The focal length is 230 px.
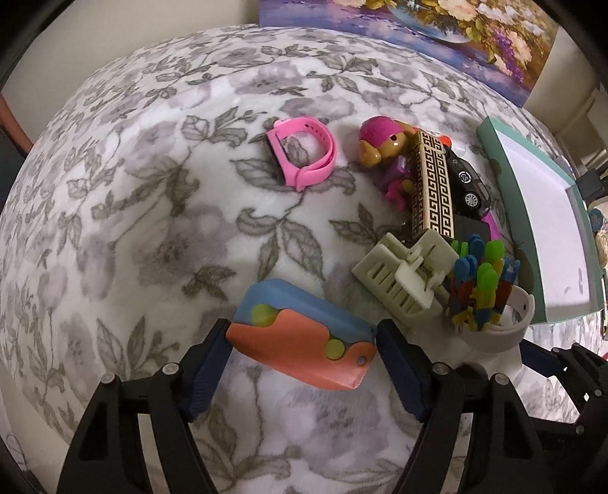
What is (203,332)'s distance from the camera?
12.5 centimetres

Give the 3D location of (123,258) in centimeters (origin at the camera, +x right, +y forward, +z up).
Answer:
(-13.2, 13.4, 0.2)

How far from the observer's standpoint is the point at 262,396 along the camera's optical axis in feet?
0.383

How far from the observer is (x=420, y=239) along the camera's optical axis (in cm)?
10.3

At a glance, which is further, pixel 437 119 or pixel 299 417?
pixel 437 119

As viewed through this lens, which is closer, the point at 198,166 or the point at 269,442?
the point at 269,442

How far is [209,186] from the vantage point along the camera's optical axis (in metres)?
0.152

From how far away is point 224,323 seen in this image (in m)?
0.104

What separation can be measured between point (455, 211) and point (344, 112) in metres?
0.132

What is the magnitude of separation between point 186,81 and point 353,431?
381 mm

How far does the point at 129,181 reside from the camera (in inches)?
6.00

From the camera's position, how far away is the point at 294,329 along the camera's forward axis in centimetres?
10.2

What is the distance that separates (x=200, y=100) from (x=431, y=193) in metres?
0.229

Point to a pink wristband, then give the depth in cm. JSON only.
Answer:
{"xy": [304, 155], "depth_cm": 16.4}

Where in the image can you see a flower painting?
(418, 34)

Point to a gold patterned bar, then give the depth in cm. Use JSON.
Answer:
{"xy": [431, 189], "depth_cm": 11.2}

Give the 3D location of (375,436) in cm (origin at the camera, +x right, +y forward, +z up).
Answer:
(4.6, 11.1, -11.0)

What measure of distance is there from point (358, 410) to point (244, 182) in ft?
0.548

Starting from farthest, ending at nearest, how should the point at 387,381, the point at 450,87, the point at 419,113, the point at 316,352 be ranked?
the point at 450,87 > the point at 419,113 > the point at 387,381 > the point at 316,352

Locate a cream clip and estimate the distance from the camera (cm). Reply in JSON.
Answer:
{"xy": [402, 274], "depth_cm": 9.7}

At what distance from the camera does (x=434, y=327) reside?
133mm
